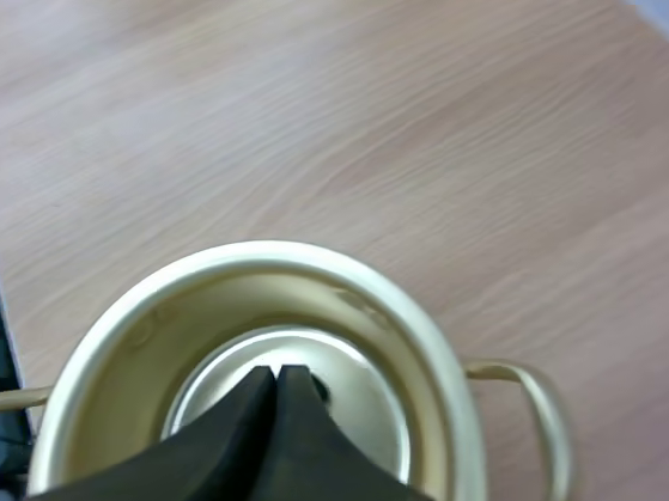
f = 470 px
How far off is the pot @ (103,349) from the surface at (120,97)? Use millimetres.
Approximately 221 mm
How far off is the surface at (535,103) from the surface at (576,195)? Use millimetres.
Approximately 68 mm
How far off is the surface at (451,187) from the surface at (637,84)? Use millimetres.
Approximately 140 mm
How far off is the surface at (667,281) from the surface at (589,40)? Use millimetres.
Approximately 169 mm
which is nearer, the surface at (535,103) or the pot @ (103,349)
The pot @ (103,349)
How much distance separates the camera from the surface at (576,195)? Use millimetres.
Approximately 268 mm
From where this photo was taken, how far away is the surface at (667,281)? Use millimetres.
Approximately 245 mm
